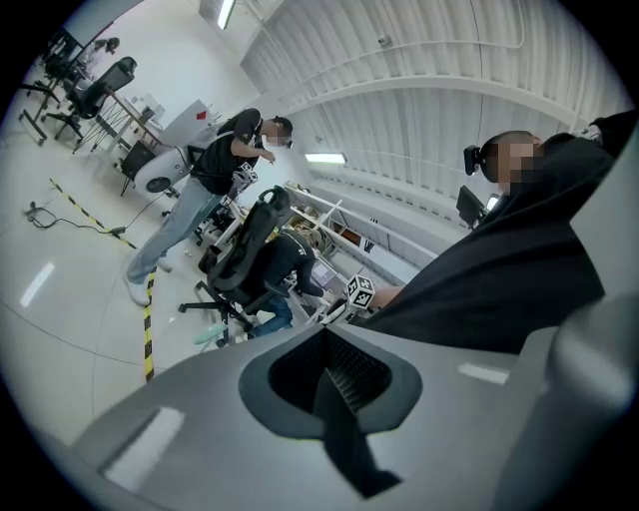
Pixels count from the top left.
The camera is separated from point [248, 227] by 931 mm.
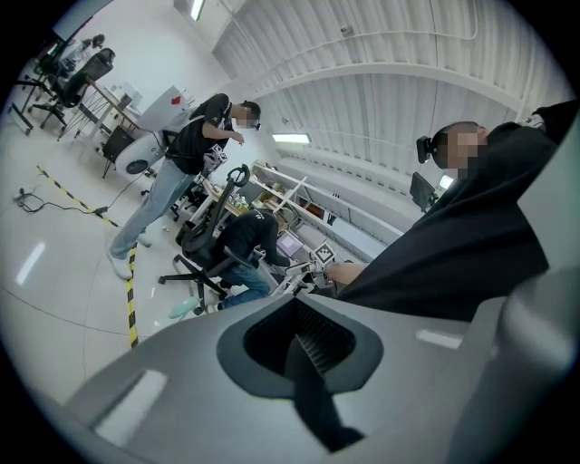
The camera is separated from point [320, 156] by 3082 mm.
